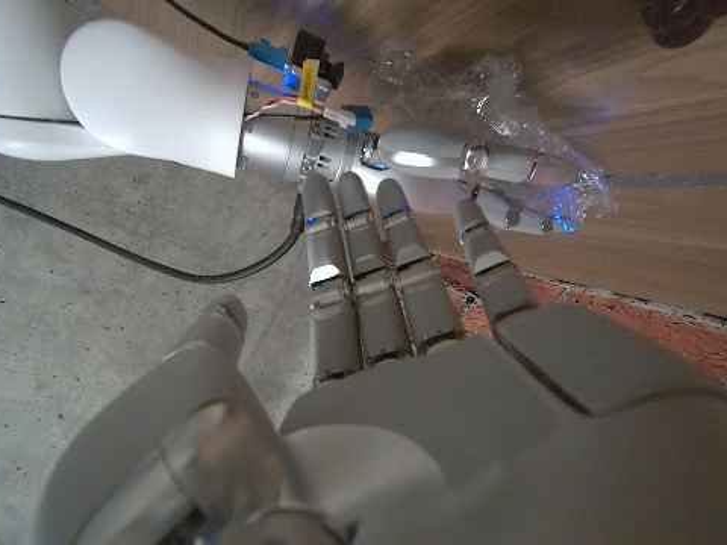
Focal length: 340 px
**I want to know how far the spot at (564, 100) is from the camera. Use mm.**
Approximately 251 mm.

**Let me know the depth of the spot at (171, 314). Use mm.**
Approximately 802 mm.

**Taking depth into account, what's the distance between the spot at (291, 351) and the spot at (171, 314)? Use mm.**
Approximately 348 mm.

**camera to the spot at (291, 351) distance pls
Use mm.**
Approximately 996 mm.

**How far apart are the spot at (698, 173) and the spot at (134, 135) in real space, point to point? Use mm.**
Approximately 375 mm.

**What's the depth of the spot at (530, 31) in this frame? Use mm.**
Approximately 215 mm.

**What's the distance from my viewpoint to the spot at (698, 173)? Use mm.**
Approximately 254 mm.

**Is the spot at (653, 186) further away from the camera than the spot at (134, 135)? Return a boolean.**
True

